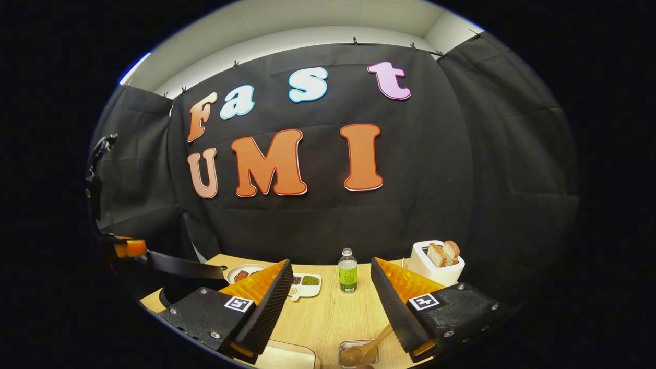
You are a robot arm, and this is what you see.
distance from camera to the green bottle near <347, 277> = 43.5 cm
measured depth of the white toaster near <445, 275> = 29.2 cm
true distance pixel <229, 231> to the green bottle near <347, 277> = 67.6 cm
lens-to-pixel <248, 154> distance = 68.6 cm
pixel <304, 154> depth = 67.0 cm
distance between pixel <214, 141> and the white toaster near <445, 275> = 112.3 cm
farther from camera (pixel <283, 188> vs pixel <449, 275>) = pixel <283, 188>
